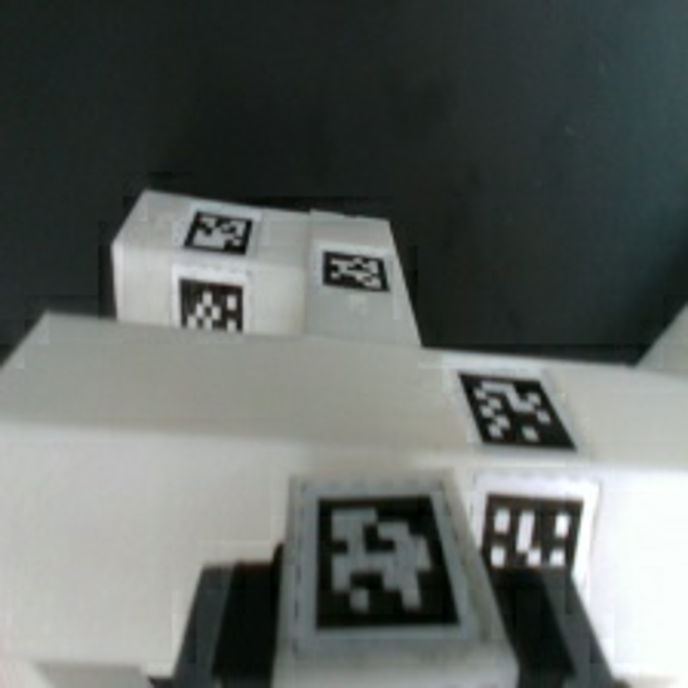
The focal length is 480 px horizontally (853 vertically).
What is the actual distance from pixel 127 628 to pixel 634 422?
111mm

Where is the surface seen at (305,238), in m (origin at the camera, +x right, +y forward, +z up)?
(-0.015, 0.166, 0.019)

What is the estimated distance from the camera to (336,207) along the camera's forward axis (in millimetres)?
184

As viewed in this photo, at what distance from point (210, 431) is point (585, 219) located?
15.7 cm

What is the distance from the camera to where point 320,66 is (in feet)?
0.569

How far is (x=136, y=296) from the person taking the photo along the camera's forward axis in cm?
15.5

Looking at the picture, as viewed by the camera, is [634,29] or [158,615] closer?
[158,615]

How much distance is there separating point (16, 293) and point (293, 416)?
0.479 feet

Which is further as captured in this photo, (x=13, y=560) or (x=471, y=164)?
(x=471, y=164)

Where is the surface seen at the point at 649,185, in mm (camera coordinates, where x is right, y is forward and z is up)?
(116, 188, 33)

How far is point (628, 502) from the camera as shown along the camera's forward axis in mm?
98

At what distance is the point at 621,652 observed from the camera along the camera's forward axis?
0.345 ft

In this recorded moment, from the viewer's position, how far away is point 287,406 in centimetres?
10.0

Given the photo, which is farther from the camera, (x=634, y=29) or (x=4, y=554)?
(x=634, y=29)

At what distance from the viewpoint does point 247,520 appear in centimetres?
9.6

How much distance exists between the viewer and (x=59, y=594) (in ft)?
0.320

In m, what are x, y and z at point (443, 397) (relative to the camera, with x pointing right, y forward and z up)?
(0.021, 0.107, -0.007)

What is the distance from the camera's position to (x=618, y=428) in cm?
10.6

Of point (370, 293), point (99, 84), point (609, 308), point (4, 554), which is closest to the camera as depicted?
point (4, 554)

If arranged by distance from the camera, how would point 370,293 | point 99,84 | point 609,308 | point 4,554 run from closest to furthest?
point 4,554 → point 370,293 → point 99,84 → point 609,308

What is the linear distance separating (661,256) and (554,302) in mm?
43

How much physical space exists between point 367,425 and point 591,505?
0.150 feet

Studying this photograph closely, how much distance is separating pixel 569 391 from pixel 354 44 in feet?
0.332
